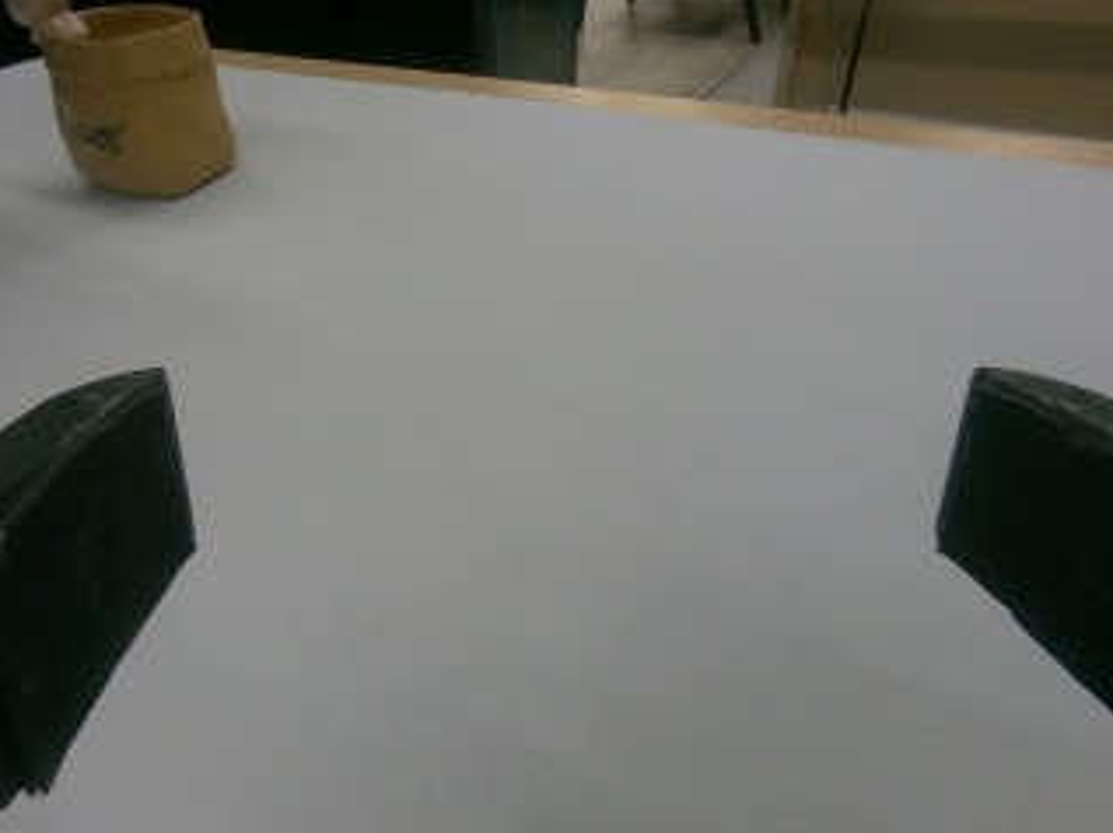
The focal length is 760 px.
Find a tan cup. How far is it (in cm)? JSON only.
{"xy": [141, 120], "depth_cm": 36.4}
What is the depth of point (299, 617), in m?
0.186
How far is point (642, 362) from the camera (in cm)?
25.9
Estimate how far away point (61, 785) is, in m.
0.157
